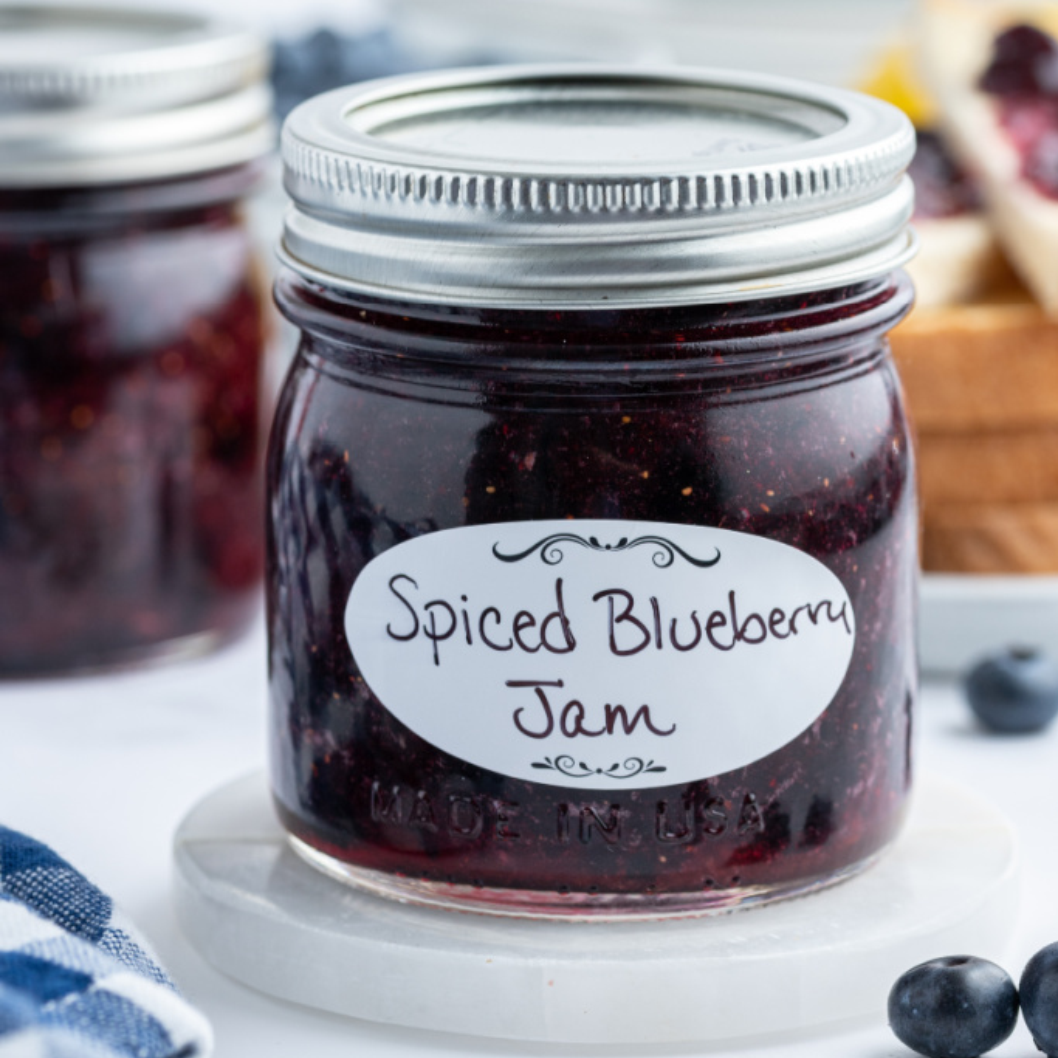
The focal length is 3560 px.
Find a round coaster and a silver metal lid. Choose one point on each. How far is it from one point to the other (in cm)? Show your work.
Round coaster: at (589, 959), depth ≈ 41.2 cm
Silver metal lid: at (595, 188), depth ≈ 40.6 cm
Offset across the image ≈ 8.9 cm
Depth offset = 41.2 − 40.6 = 0.6 cm
Total distance = √(offset across the image² + depth offset²) = √(8.9² + 0.6²) = 8.9 cm
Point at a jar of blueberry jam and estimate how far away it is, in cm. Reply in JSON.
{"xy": [595, 491], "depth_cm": 40.5}
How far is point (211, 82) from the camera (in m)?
0.534
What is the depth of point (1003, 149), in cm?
61.5
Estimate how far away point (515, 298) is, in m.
0.406
